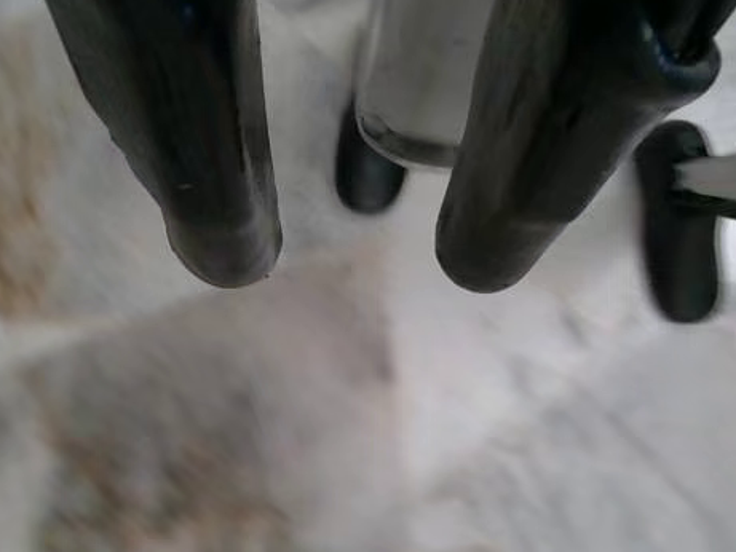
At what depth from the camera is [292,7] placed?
0.617 m

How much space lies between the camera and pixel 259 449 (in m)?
0.600

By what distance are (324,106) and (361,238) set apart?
0.433ft

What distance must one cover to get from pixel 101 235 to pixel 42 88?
0.508ft

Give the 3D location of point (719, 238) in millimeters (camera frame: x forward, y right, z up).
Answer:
(606, 334, 35)

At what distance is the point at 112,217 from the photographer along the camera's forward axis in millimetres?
607

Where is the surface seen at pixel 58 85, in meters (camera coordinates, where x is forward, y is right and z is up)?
(0.612, -0.301, 0.185)

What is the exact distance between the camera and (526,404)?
0.611m

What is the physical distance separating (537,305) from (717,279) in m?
0.173

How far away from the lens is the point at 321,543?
597 mm

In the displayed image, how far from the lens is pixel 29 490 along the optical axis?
59.2cm

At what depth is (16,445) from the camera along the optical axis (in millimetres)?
594

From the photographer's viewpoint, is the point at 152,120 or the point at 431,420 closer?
the point at 152,120

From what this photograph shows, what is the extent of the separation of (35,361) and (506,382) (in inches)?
18.00

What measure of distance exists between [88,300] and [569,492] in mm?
503

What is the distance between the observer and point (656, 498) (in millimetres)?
611

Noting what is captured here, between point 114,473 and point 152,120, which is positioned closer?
point 152,120

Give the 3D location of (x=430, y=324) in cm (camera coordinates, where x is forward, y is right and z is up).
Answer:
(61.1, 6.0, -4.8)

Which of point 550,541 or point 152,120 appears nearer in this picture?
point 152,120

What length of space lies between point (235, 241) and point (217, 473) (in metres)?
0.562

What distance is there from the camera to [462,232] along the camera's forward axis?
9.4cm
